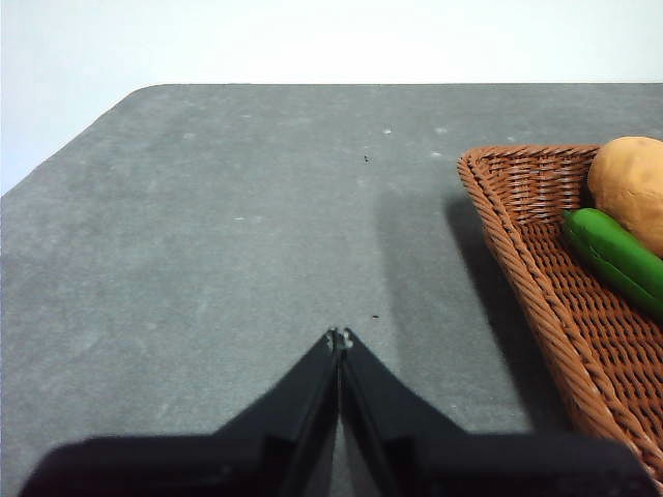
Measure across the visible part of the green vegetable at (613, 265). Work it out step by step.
Actual span ≈ 3.5 cm
Endpoints: (600, 282), (636, 239)
Apparent span = √((636 - 600)² + (282 - 239)²) = 56 px
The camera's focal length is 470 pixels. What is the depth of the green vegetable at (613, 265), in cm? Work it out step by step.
Depth = focal length × actual span / apparent span = 470 × 3.5 / 56 = 29.4 cm
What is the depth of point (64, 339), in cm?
28.6
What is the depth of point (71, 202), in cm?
42.4
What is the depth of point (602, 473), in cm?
5.2
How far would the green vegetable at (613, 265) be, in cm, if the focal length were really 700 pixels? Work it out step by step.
Depth = focal length × actual span / apparent span = 700 × 3.5 / 56 = 43.8 cm
